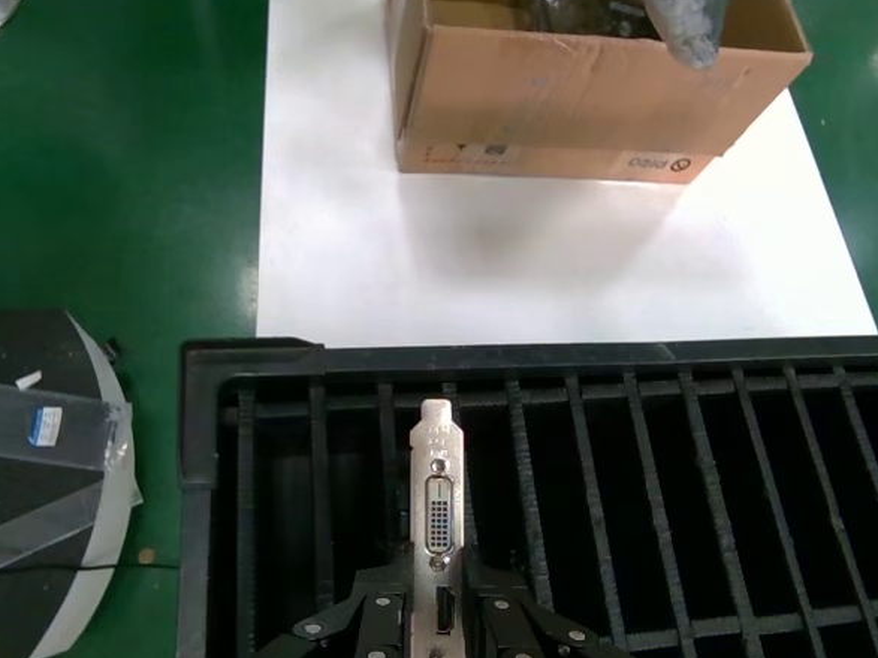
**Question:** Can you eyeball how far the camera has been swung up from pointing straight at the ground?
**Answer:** 26°

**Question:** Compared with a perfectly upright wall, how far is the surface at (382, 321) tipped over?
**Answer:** 90°

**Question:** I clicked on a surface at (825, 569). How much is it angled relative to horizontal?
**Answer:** 67°

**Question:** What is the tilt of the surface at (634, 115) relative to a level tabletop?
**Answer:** 88°

